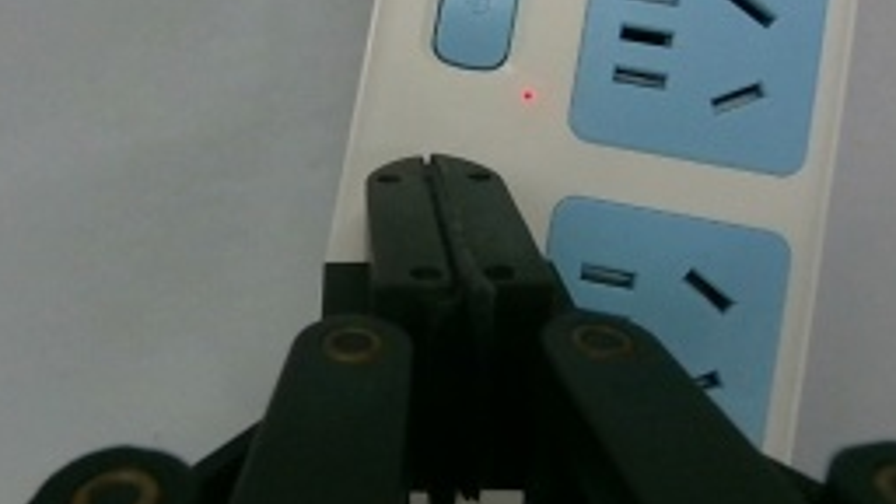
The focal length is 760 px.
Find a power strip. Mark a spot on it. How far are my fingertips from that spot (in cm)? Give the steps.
Where the fingertips would meet: at (432, 218), depth ≈ 11.4 cm
Power strip: at (624, 47), depth ≈ 11.2 cm
Forward = object depth - fingertip depth = 11.2 - 11.4 = -0.2 cm
Right of the fingertips ≈ 2.8 cm
Down from the fingertips ≈ -2.5 cm
Distance = sqrt(forward^2 + right^2 + down^2) = sqrt((-0.2)^2 + 2.8^2 + (-2.5)^2) = 3.8 cm
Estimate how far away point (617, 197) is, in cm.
11.1
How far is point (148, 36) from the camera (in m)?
0.147
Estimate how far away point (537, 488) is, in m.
0.076
